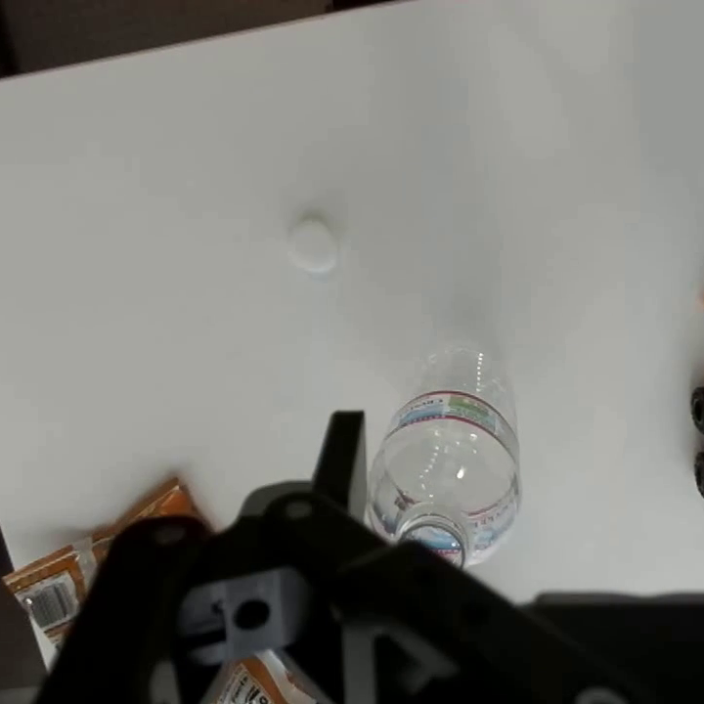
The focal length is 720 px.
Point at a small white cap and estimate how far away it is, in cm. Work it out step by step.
Location: (313, 245)
Endpoints: (294, 223), (331, 269)
Size in pixels = sqrt((331 - 294)^2 + (269 - 223)^2) = 59 px
Real size: about 3.4 cm
Depth = focal length * real size / size in pixels = 720 * 3.4 / 59 = 41.5 cm
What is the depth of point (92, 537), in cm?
46.4
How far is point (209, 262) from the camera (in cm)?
42.7
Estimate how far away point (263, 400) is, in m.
0.44
